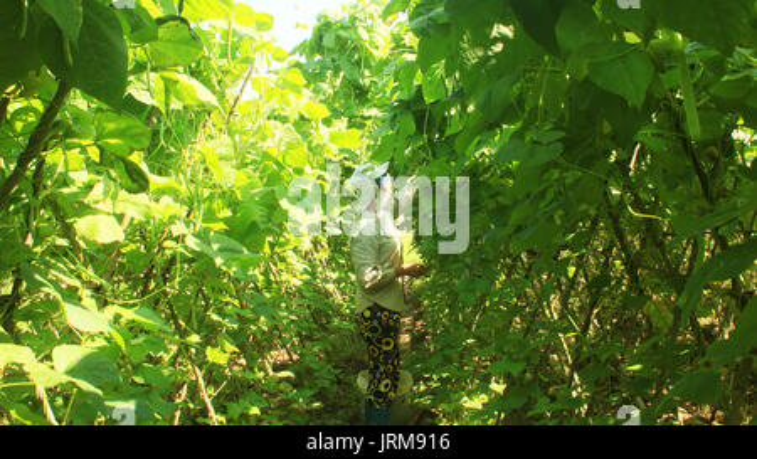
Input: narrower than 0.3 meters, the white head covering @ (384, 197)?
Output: Yes.
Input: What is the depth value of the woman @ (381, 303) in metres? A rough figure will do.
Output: 4.7 meters.
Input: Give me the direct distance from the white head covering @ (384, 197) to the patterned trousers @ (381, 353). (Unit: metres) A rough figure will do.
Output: 0.9 meters.
